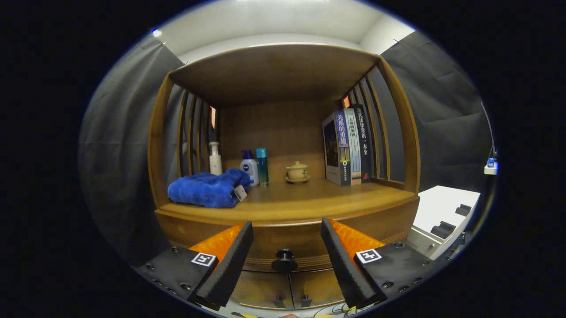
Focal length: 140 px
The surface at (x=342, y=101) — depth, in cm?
53.9 centimeters
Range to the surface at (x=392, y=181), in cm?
28.7 centimeters
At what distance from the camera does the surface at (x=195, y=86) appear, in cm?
31.3 centimeters
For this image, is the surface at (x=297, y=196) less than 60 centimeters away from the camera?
yes
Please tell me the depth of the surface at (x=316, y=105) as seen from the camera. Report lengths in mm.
559 millimeters
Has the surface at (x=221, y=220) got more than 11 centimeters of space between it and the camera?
yes
